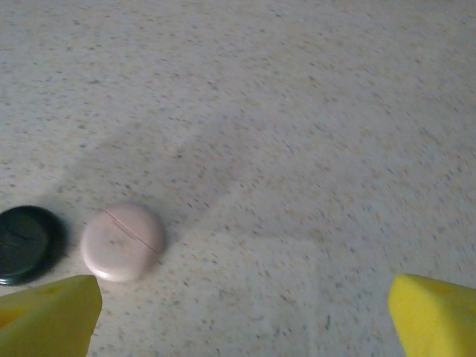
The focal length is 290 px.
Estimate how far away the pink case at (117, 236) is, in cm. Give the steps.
Actual size ≈ 4.7 cm
Edges: (97, 214), (148, 269)
Size in the image = sqrt((148 - 97)^2 + (269 - 214)^2) = 75 px
Distance = focal length * actual size / size in the image = 290 * 4.7 / 75 = 18.2 cm
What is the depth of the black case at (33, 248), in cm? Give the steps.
Actual size ≈ 4.6 cm
Edges: (33, 206), (33, 280)
Size in the image = 280 - 206 = 74 px
Distance = focal length * actual size / size in the image = 290 * 4.6 / 74 = 18.0 cm
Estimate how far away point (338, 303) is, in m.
0.18
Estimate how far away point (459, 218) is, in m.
0.21
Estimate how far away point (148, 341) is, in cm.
17.3
